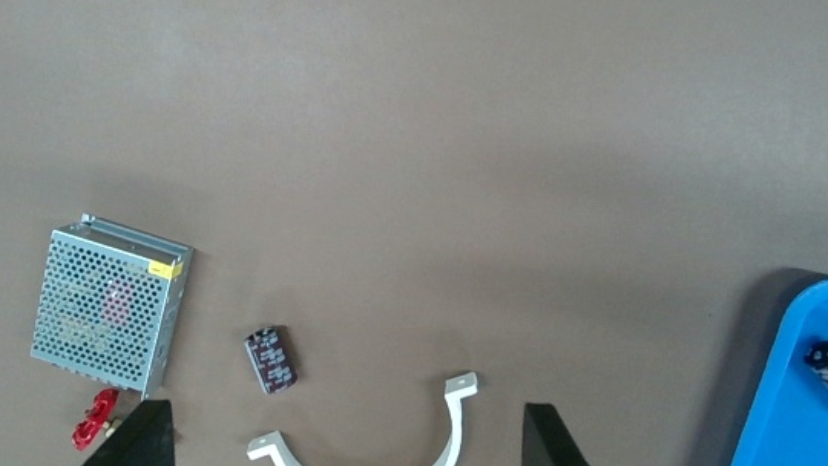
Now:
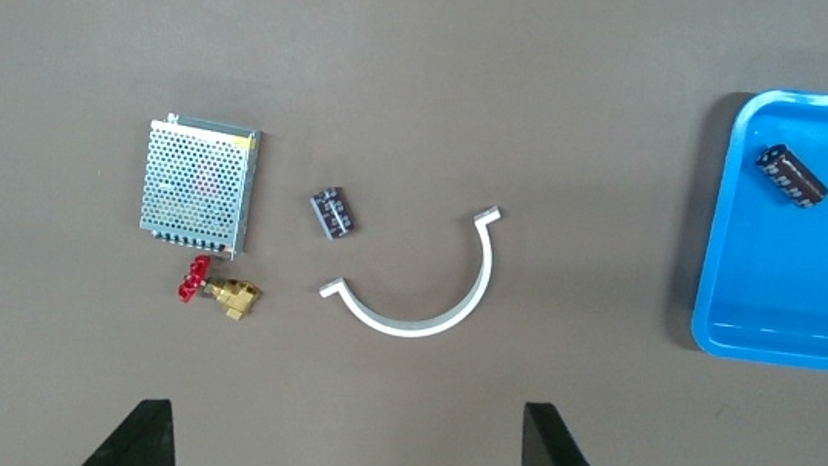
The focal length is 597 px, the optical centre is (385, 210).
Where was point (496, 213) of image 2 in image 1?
[472, 386]
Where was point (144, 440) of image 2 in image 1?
on the gripper
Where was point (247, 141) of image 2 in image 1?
[169, 269]
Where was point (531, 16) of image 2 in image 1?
[541, 146]
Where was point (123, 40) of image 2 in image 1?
[33, 119]
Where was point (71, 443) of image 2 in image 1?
out of view
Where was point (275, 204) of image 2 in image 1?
[203, 336]
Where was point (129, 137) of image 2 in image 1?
[33, 235]
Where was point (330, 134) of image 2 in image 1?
[277, 261]
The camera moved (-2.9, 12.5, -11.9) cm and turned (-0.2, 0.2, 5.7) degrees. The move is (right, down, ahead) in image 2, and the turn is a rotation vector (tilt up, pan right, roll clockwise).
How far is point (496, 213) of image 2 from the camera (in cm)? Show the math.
Same point in image 1: (472, 386)
Lens distortion: small
Without the rotation = (472, 386) rotated by (0.2, -0.2, -5.7) degrees = (487, 374)
Shift in y = 374 - 213 = 161 px
Pixels from centre = 374 - 210 = 164 px
Depth = (focal length * move down - pixels from centre * move ahead) / shift = (597 * 12.5 - 164 * (-11.9)) / 161 = (7462.5 - (-1951.6)) / 161 = 9414.1 / 161 = 58.5 cm
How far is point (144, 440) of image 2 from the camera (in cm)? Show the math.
Same point in image 1: it moves with the camera, so can't triangulate
Estimated depth ≈ 13.3 cm
